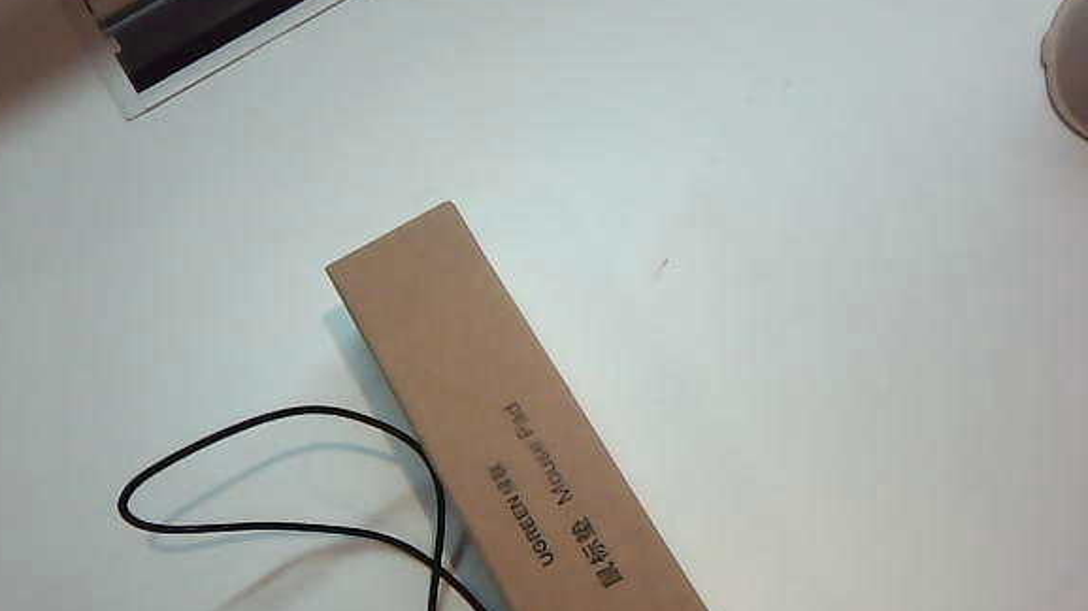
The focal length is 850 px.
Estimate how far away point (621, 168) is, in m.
0.47
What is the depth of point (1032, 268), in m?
0.43
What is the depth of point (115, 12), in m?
0.54
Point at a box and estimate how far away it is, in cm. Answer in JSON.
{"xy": [570, 545], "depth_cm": 33.7}
